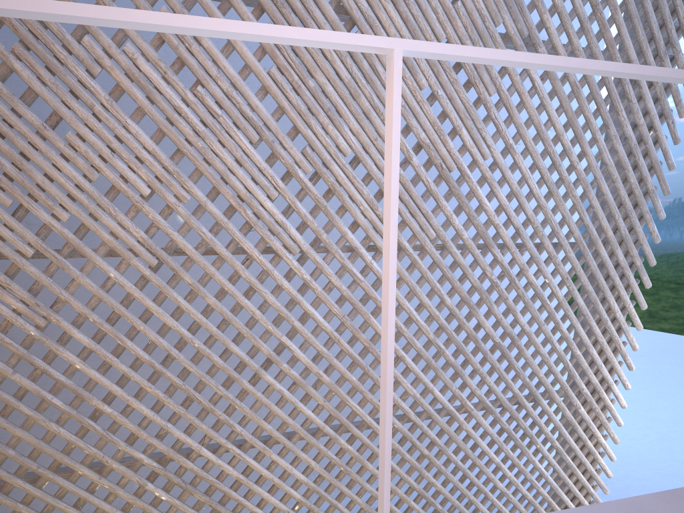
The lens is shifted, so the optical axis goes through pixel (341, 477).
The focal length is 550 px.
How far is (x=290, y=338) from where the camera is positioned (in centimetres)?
226

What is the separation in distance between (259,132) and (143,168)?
0.42 meters

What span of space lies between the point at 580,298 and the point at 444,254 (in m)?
0.83

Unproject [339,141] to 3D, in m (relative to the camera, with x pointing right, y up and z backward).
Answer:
(-0.01, 1.23, -2.01)

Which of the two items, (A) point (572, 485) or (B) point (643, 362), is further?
(B) point (643, 362)

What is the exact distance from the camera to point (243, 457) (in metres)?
2.29

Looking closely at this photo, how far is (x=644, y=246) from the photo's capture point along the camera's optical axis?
2.85m

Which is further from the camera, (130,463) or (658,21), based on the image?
(658,21)

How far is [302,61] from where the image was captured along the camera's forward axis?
1.88 metres

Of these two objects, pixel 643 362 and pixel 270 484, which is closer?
pixel 270 484

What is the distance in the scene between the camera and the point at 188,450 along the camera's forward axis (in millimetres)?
2316

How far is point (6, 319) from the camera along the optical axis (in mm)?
1818

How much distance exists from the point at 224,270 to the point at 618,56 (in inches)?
84.0

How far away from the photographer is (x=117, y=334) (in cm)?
192

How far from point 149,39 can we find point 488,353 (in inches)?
88.5

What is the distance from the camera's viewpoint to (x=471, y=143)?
2.23 metres

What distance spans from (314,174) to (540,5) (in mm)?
1136

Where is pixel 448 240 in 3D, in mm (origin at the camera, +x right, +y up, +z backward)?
(455, 1013, -2345)

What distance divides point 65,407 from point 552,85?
7.76ft

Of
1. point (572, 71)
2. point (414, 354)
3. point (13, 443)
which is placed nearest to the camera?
point (572, 71)

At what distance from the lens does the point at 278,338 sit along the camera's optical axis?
2.18 metres

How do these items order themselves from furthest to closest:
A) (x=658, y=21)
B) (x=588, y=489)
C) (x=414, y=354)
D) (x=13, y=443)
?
(x=414, y=354), (x=588, y=489), (x=658, y=21), (x=13, y=443)

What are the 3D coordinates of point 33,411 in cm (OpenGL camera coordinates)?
(-106, 23, -190)
